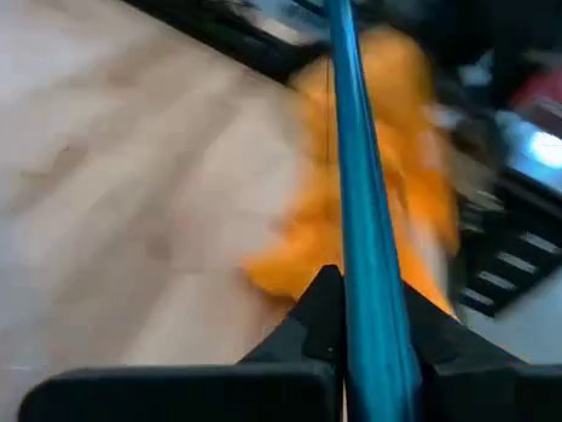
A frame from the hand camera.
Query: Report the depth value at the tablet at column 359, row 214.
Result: 3.3 inches
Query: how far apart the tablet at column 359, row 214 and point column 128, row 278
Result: 7.8 inches
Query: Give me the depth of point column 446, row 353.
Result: 2.3 inches
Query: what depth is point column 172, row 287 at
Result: 9.8 inches
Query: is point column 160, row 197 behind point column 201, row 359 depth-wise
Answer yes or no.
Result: yes
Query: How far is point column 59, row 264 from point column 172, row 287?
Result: 2.5 inches
